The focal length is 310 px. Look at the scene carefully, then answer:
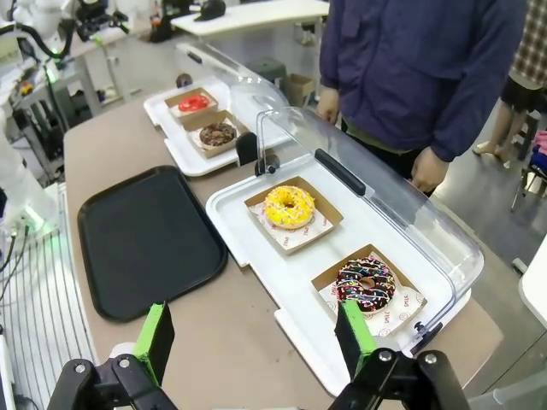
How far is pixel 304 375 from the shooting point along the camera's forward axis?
1.302ft

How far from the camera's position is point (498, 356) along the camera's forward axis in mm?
1063

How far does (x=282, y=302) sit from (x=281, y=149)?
13.88 inches

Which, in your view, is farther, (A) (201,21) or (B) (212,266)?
(A) (201,21)

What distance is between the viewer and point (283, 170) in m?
0.663

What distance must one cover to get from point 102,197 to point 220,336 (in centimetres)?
46.1

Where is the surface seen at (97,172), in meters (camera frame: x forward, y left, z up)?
(0.747, 0.462, 0.115)

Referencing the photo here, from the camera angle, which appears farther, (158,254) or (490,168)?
(490,168)

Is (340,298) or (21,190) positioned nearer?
(340,298)

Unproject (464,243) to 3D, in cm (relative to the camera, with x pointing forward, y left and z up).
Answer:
(40.1, -29.1, -4.2)

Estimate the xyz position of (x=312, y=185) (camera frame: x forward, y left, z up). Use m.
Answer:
(0.626, -0.088, 0.059)

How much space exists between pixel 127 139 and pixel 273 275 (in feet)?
2.000

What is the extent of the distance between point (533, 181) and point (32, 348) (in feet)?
8.889

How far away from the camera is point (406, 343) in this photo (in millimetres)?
382

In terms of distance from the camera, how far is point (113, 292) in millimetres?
521

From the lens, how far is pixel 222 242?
0.563m

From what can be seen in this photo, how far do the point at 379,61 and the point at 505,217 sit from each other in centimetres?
162.3

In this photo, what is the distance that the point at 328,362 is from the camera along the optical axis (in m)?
0.399

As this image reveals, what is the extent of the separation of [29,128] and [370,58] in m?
2.128

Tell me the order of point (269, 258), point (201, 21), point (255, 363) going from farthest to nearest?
point (201, 21) > point (269, 258) > point (255, 363)

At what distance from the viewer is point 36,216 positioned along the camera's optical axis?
0.642 m

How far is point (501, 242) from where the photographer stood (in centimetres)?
146.9

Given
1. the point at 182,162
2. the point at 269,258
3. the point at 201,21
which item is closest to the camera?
the point at 269,258
